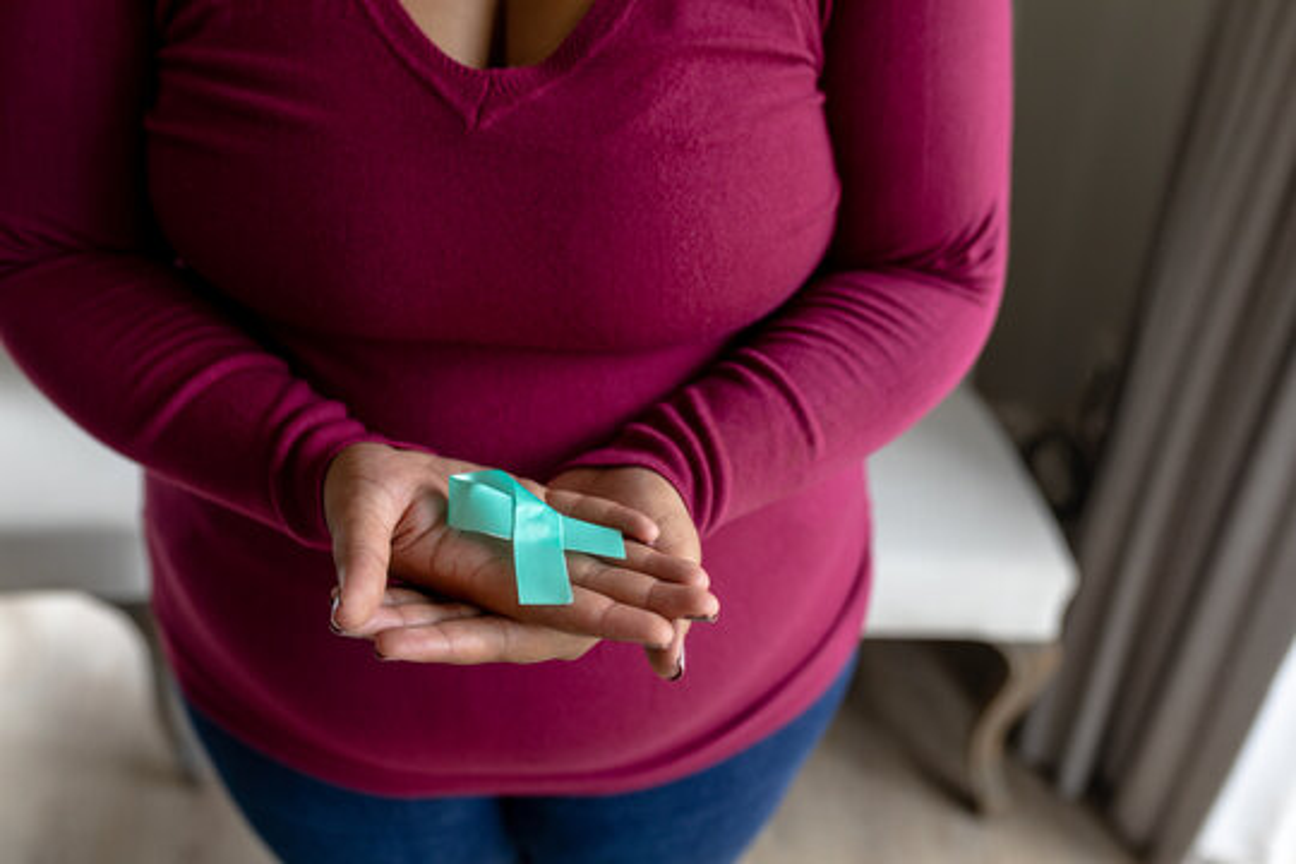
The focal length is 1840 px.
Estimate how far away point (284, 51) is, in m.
0.805
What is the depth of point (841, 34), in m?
0.842
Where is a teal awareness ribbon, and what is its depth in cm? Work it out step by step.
Location: (526, 531)
Opposite edges: (450, 481), (622, 558)
Span in the image = sqrt((622 - 450)^2 + (558 - 481)^2) = 188 px
Physical span: about 8.0 cm
Distance = focal length * physical span / span in the image = 1840 * 8.0 / 188 = 78.3 cm
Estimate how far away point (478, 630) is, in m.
0.777
